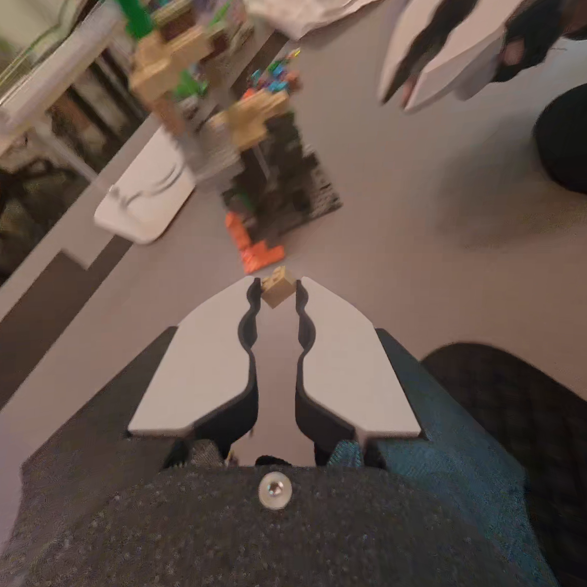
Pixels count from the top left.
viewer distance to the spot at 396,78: 20 cm.
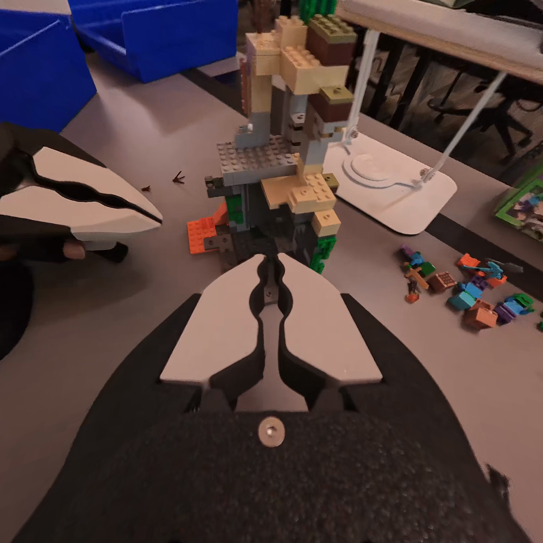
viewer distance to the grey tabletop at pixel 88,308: 22 cm.
